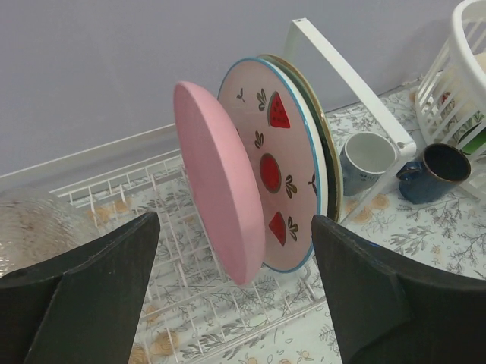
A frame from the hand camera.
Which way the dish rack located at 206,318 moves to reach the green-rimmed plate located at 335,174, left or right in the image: right.
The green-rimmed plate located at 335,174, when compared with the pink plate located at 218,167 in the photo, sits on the right.
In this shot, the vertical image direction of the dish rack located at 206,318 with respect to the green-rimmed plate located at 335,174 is down.
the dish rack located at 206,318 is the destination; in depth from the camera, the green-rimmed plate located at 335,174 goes farther
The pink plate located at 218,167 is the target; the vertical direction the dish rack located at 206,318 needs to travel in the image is up.
